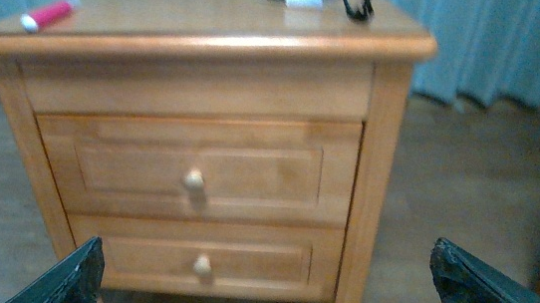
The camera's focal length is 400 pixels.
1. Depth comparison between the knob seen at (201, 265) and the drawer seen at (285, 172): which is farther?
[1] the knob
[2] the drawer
1
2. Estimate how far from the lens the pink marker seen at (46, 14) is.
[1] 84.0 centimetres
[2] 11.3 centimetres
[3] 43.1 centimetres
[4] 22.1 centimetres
3
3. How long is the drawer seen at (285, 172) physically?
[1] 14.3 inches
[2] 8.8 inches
1
